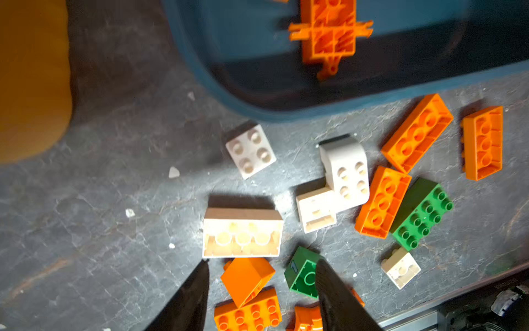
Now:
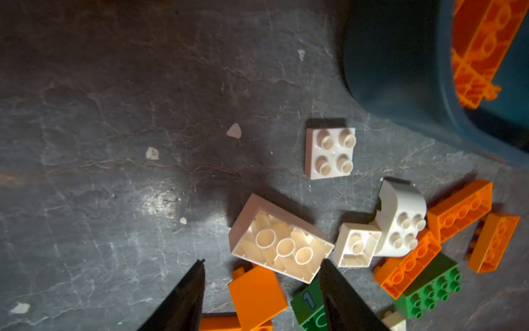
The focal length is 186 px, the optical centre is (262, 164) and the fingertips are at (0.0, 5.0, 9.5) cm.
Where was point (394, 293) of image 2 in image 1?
[381, 234]
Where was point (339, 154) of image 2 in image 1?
[257, 150]
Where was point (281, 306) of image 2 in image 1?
[257, 281]
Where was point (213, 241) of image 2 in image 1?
[200, 251]
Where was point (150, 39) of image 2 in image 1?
[92, 147]
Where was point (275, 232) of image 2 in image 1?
[229, 230]
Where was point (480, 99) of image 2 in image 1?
[354, 43]
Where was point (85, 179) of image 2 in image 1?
[101, 245]
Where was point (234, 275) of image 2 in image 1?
[225, 269]
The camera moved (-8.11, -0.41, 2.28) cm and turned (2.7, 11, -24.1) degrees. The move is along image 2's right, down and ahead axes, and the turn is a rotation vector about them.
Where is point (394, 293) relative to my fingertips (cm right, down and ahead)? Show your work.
Same point in image 1: (381, 234)
Lens distortion: small
With the camera's turn undone = (381, 234) rotated by (-2.7, -11, 24.1) degrees = (302, 271)
Shift in x = 302 - 394 = -92 px
Pixels from centre = 302 - 262 = 40 px
Depth = (focal length * move right - pixels from centre * move ahead) / shift = (186 * (-8.11) - 40 * 2.28) / (-92) = (-1508.46 - 91.2) / (-92) = -1599.66 / (-92) = 17.4 cm
Right of the camera: about 12.5 cm
Down from the camera: about 11.4 cm
Offset = (right, down, depth) - fingertips = (12.5, 11.4, 17.4) - (0.0, 5.0, 9.5) = (12.5, 6.4, 7.9) cm
Between the fingers? no
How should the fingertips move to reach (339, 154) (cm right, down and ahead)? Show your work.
Same point in image 1: (257, 150)
Lens distortion: small
With the camera's turn undone = (257, 150) rotated by (-2.7, -11, 24.1) degrees = (226, 150)
Shift in x = 226 - 339 = -113 px
Pixels from centre = 226 - 262 = -36 px
Depth = (focal length * move right - pixels from centre * move ahead) / shift = (186 * (-8.11) - (-36) * 2.28) / (-113) = (-1508.46 - (-82.08)) / (-113) = -1426.38 / (-113) = 12.6 cm
Right of the camera = (x - centre x) * depth / focal length = (339 - 262) * 12.6 / 186 = 5.2 cm
Down from the camera = (y - centre y) * depth / focal length = (154 - 164) * 12.6 / 186 = -0.7 cm
Offset = (right, down, depth) - fingertips = (5.2, -0.7, 12.6) - (0.0, 5.0, 9.5) = (5.2, -5.7, 3.1) cm
Between the fingers? no
